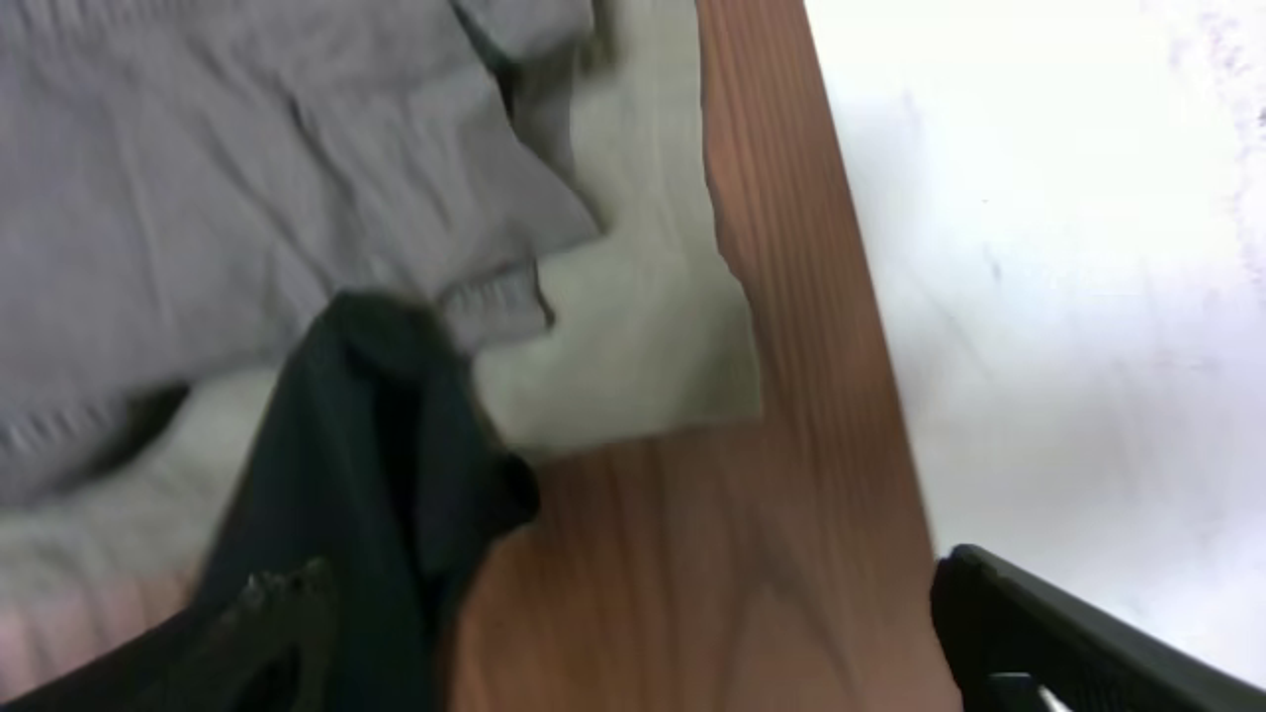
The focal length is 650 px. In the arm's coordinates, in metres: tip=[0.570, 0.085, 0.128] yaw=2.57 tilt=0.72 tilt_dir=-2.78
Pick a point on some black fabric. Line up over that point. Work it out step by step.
Black fabric: at (384, 491)
Where the gripper would land: (468, 504)
Gap right in the picture ≈ -0.022 m
Gap up in the picture ≈ 0.005 m
Picture right, in the arm's axes = (cos(yaw), sin(yaw)) = (cos(2.57), sin(2.57)) = (-0.841, 0.541)
Picture up, in the arm's axes = (-sin(yaw), cos(yaw)) = (-0.541, -0.841)
Move = gap right * picture right + gap up * picture up = -0.022 * (-0.841, 0.541) + 0.005 * (-0.541, -0.841) = (0.016, -0.016) m
Goal = tip + move = (0.570, 0.085) + (0.016, -0.016) = (0.586, 0.069) m
Length of the move = sqrt(0.016^2 + (-0.016)^2) = 0.023 m
Lined up before the move (within 0.02 m)? 0.023 >= 0.02, so no
